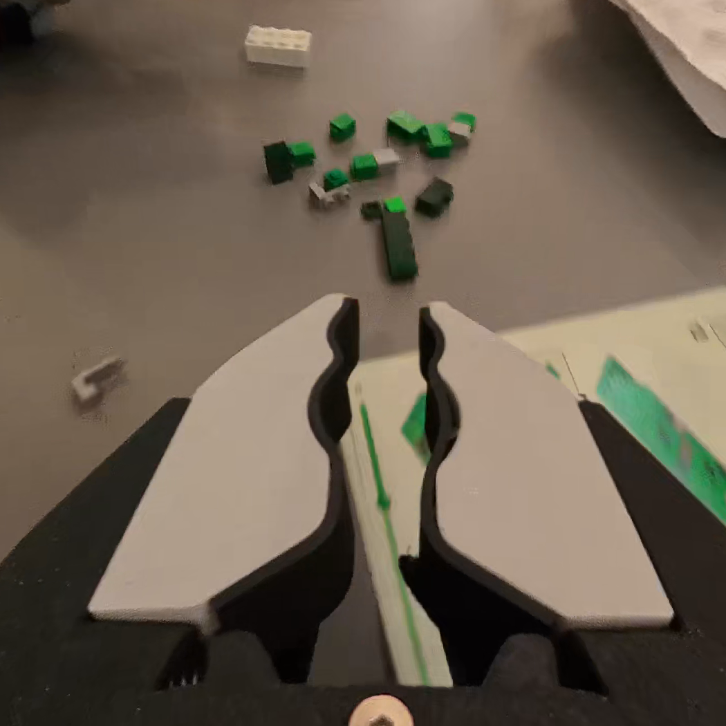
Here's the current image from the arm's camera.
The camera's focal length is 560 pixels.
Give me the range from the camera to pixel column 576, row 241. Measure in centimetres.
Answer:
24.3 centimetres
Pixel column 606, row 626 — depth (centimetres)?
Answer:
6.2 centimetres
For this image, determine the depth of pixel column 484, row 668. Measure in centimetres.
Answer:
16.1 centimetres
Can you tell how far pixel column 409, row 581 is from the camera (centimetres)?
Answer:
17.5 centimetres
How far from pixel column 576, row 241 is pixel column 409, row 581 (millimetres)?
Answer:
162 millimetres
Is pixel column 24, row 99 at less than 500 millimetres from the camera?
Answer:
Yep
